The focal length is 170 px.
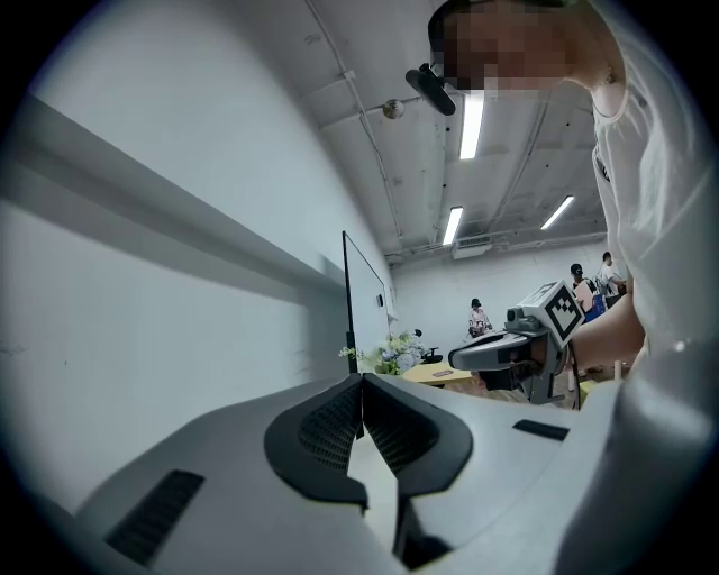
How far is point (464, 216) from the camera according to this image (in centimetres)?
336.7

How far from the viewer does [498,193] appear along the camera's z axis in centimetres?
264.2

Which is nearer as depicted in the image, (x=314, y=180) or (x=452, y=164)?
(x=314, y=180)

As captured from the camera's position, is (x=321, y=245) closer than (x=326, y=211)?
Yes

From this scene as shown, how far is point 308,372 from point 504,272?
5.41 m

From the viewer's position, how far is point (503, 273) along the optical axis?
3.92 m

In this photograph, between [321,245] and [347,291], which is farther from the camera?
[321,245]

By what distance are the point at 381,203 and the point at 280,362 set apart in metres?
2.79

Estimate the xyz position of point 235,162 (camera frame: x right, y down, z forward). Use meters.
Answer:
(-0.447, -0.452, 0.445)

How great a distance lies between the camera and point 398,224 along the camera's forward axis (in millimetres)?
3302

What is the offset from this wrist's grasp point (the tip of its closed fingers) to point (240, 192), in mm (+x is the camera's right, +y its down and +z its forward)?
(-420, -384, 364)

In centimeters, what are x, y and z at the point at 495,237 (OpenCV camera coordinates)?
(384.5, -140.8, 392.0)

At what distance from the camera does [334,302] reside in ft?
4.54

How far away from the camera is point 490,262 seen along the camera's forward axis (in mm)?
4135

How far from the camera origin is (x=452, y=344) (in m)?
4.02

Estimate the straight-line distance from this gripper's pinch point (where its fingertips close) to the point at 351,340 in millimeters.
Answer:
697

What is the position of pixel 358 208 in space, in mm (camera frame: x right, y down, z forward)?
(-8, -1186, 2399)

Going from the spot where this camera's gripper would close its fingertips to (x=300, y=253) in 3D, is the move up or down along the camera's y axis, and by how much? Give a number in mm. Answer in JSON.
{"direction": "up", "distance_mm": 218}

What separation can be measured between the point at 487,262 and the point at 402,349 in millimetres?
5216

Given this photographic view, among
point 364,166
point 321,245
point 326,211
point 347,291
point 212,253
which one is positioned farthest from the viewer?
point 364,166

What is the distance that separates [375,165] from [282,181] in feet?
5.92

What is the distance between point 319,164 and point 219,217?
115.5 centimetres

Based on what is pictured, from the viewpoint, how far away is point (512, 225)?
351.7cm

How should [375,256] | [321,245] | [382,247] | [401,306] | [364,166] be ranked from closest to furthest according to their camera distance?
[321,245] → [364,166] → [375,256] → [382,247] → [401,306]

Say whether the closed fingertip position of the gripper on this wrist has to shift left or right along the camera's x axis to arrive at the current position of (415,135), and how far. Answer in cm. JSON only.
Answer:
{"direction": "right", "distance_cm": 70.9}

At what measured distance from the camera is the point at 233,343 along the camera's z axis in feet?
1.70

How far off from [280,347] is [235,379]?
270 millimetres
